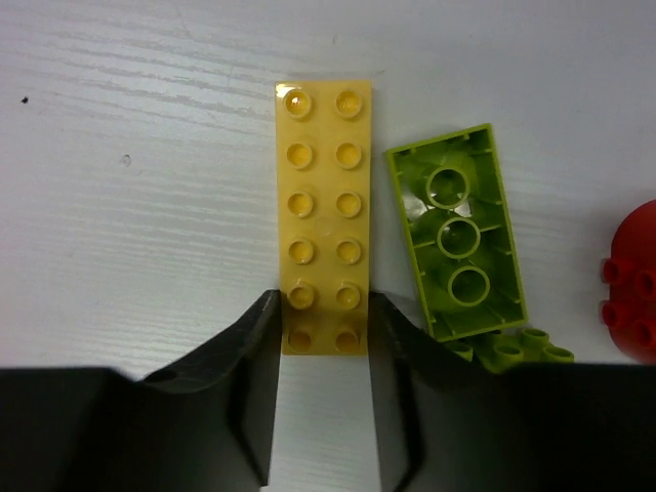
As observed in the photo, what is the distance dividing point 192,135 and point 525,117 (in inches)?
4.55

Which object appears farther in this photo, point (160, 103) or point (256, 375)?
point (160, 103)

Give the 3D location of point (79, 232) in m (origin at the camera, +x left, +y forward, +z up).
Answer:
(0.092, 0.151, 0.005)

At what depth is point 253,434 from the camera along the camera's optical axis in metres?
0.09

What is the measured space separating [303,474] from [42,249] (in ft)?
0.45

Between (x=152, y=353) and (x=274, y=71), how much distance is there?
0.12 m

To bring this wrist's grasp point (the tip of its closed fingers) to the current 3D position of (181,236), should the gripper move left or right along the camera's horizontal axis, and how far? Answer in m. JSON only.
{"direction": "left", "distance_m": 0.053}

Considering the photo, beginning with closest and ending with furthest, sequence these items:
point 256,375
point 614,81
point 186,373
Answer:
point 186,373 < point 256,375 < point 614,81

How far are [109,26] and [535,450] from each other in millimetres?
167

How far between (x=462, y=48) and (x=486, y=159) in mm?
39

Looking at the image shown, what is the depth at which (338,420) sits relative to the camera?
160 mm

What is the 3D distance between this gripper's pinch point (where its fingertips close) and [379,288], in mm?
21

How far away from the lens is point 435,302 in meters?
0.14

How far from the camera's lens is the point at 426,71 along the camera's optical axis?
0.444 feet

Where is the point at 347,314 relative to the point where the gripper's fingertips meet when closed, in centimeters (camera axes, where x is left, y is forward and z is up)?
(-0.8, -0.9, -0.3)

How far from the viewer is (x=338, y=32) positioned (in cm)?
13.4

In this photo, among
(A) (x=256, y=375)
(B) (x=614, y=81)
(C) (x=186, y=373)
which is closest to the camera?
(C) (x=186, y=373)

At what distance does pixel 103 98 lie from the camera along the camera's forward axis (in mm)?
142

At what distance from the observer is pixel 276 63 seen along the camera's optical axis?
0.14 meters

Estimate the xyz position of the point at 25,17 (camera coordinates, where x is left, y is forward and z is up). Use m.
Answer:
(0.103, 0.138, 0.078)

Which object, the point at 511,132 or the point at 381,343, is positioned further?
the point at 511,132

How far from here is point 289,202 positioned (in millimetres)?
135

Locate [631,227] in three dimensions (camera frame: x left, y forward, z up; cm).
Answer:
(-10.5, 13.7, 0.6)

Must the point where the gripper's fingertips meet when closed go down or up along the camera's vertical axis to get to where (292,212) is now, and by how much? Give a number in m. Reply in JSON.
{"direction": "up", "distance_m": 0.031}

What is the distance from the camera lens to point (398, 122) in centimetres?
13.9

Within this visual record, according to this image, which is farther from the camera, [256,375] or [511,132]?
[511,132]

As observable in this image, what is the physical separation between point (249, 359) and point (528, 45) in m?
0.13
